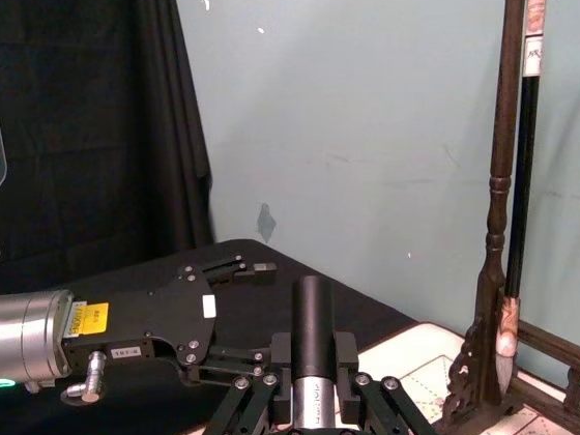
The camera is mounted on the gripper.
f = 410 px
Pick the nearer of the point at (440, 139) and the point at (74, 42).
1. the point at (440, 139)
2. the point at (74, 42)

1

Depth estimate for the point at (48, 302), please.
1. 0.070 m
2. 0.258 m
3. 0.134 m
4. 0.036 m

2

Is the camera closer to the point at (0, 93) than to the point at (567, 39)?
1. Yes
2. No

2

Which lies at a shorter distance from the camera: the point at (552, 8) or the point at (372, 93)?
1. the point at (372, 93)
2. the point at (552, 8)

2

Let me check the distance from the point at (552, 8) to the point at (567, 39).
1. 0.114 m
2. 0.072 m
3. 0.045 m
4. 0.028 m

4

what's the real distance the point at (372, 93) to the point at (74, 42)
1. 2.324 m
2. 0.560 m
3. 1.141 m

2

